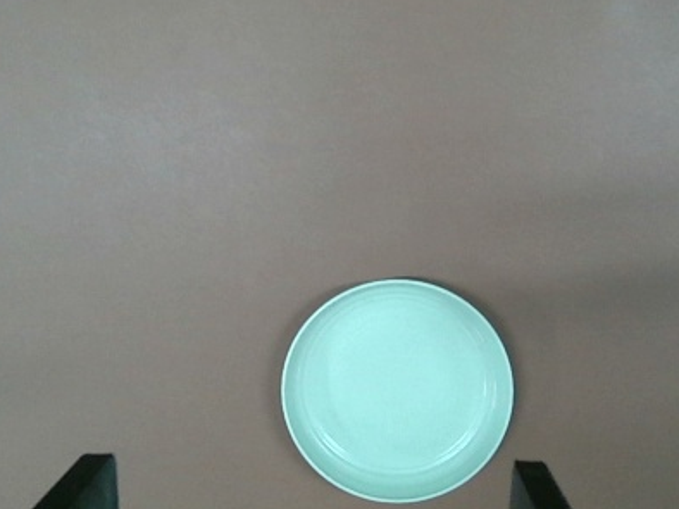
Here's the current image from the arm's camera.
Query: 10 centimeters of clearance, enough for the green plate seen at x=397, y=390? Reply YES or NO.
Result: NO
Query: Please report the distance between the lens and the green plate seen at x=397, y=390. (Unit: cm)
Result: It's 60 centimeters away.
